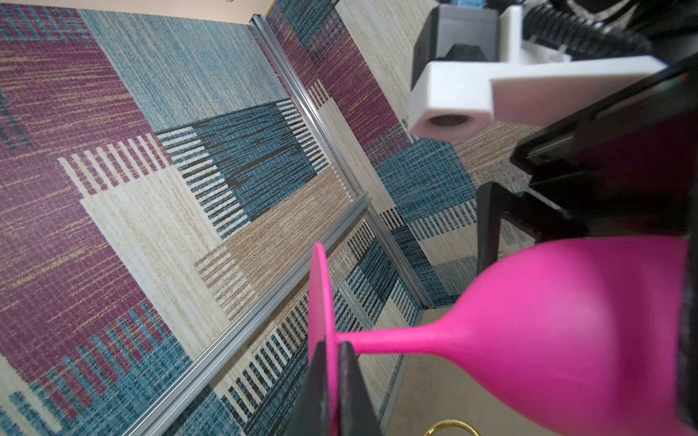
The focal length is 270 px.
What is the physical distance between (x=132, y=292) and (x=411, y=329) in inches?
16.99

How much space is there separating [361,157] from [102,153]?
57.5cm

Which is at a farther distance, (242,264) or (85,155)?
(242,264)

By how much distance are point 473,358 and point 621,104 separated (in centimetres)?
11.2

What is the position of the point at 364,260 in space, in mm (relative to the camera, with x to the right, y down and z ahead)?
(41, 112, 789)

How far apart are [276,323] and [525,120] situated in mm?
526

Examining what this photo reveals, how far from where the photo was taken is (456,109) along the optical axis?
0.355ft

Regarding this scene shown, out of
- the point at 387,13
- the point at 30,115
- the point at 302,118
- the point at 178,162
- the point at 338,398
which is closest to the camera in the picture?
the point at 338,398

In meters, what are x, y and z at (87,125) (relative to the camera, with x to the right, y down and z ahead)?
(-0.395, -0.130, 0.378)

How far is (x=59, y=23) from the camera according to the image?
14.82 inches

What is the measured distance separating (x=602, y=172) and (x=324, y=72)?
2.322 feet

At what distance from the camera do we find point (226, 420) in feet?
1.43

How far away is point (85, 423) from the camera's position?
0.32 m

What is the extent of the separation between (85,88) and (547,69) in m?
0.58

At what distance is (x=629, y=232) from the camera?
146mm

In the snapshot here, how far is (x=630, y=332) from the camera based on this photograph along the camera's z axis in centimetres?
9.7

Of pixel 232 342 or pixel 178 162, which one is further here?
pixel 178 162

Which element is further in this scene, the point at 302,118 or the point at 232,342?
the point at 302,118

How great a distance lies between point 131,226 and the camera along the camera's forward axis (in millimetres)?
393

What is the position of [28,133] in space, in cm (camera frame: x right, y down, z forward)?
(-42.5, -10.5, 32.7)

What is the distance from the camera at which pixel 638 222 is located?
13.9cm

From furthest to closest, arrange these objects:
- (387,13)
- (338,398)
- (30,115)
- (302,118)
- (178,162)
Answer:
(302,118)
(387,13)
(178,162)
(30,115)
(338,398)

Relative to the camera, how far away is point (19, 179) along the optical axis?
1.029ft
